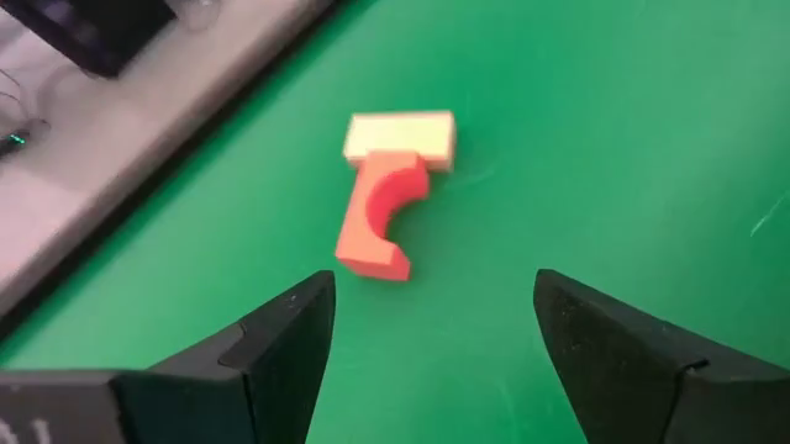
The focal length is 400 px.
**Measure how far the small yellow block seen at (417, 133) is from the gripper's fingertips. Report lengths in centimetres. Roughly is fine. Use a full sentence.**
The gap from the gripper tips to the small yellow block seen at (417, 133) is around 13 cm.

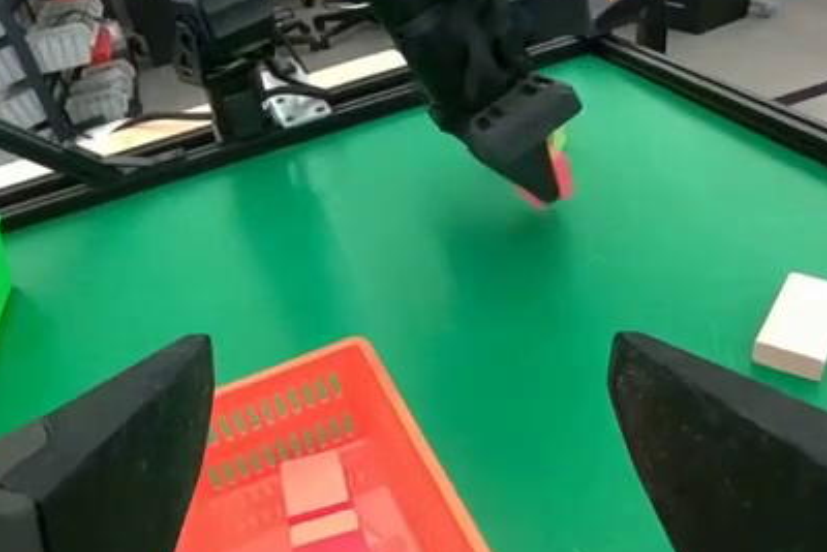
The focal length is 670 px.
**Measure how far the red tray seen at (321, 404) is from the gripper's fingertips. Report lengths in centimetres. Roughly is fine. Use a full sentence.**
The gap from the gripper tips to the red tray seen at (321, 404) is around 22 cm.

